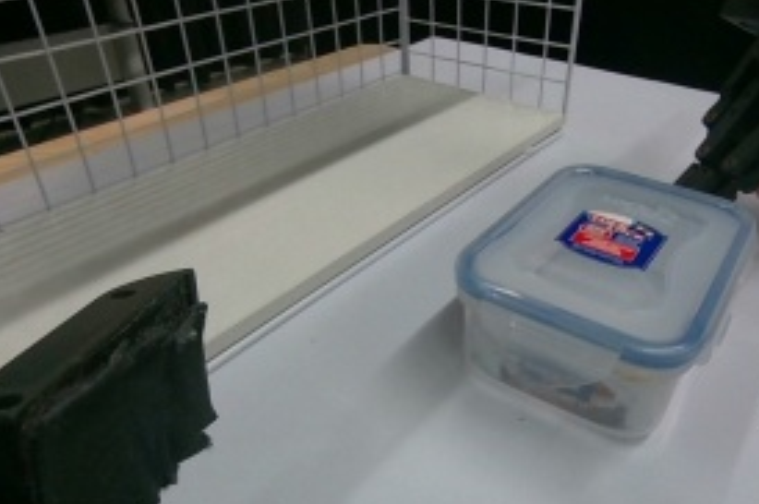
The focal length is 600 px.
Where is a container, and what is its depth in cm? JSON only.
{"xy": [605, 278], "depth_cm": 21.9}
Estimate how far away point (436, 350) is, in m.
0.263
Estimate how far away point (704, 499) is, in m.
0.204
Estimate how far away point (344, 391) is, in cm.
24.2
